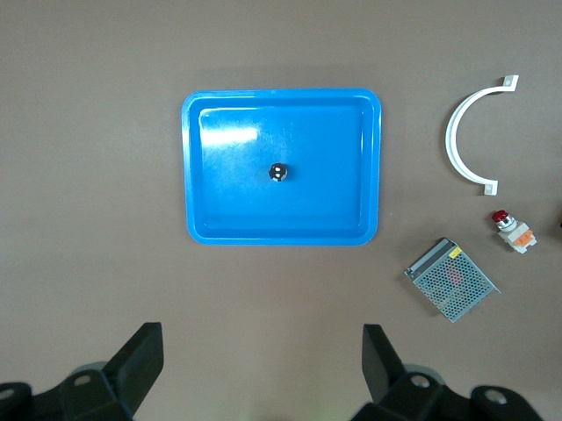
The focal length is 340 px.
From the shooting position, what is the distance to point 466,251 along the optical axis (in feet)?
2.025

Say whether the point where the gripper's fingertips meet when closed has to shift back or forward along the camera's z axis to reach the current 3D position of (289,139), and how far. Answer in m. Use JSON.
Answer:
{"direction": "forward", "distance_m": 0.431}

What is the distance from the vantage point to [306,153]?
59.8 centimetres

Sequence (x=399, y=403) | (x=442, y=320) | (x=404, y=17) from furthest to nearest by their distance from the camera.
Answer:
(x=442, y=320), (x=404, y=17), (x=399, y=403)

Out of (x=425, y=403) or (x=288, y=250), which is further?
(x=288, y=250)

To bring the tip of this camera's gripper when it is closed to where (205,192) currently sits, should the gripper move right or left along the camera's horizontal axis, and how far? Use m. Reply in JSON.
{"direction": "left", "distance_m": 0.130}

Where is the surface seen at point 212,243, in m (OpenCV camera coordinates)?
(-0.127, 0.052, 0.605)

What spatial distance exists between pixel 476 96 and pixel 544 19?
16.2cm

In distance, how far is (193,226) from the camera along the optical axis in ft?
1.964

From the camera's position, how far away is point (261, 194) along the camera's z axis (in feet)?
2.011

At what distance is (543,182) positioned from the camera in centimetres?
59.1

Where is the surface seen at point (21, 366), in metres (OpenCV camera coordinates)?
(-0.535, 0.310, 0.690)

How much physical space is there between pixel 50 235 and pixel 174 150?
0.294m

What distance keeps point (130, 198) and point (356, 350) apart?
51.5 cm

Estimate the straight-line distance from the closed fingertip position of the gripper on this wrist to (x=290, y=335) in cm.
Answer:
52.2

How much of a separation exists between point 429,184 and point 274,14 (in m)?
0.393

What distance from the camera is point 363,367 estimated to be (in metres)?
0.148

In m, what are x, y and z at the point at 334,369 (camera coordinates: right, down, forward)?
(0.099, 0.306, 0.666)

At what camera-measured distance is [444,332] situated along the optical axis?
0.645 m

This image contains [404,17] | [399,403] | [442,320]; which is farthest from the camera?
[442,320]

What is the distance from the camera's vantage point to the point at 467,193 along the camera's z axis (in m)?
0.600

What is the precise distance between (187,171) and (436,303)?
493mm

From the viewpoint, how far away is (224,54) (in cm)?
57.4

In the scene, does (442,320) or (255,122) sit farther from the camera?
(442,320)

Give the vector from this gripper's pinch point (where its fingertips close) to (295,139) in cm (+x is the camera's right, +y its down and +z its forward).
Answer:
(3.1, -19.4, 43.0)

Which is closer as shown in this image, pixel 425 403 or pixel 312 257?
pixel 425 403

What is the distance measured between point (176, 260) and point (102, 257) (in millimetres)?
145
